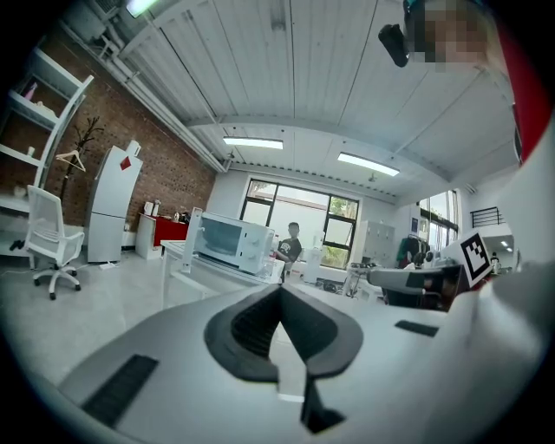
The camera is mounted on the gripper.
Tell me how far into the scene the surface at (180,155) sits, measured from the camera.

2.38 metres

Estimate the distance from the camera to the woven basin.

I don't see a woven basin.

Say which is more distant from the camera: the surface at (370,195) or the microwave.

The surface at (370,195)

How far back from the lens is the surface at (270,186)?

3.95 metres

